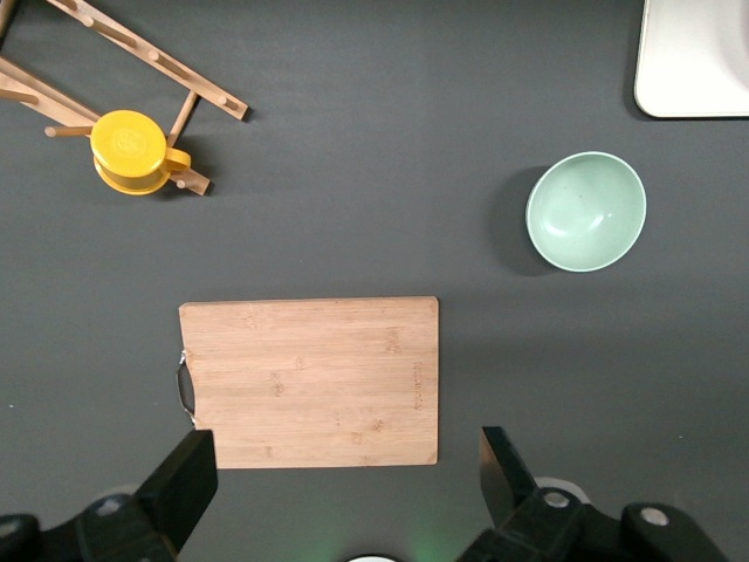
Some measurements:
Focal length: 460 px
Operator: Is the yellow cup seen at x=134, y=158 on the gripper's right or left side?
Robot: left
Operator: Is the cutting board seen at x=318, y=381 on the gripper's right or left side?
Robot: left
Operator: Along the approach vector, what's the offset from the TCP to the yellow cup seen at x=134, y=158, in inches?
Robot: 11.5
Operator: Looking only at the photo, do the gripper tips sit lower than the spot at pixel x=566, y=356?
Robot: yes
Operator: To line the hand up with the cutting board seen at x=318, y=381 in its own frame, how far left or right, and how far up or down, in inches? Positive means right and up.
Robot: -2.7, -3.9
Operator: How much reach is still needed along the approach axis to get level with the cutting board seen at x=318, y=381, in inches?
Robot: 16.7
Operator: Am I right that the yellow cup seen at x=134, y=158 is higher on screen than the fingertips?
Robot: yes
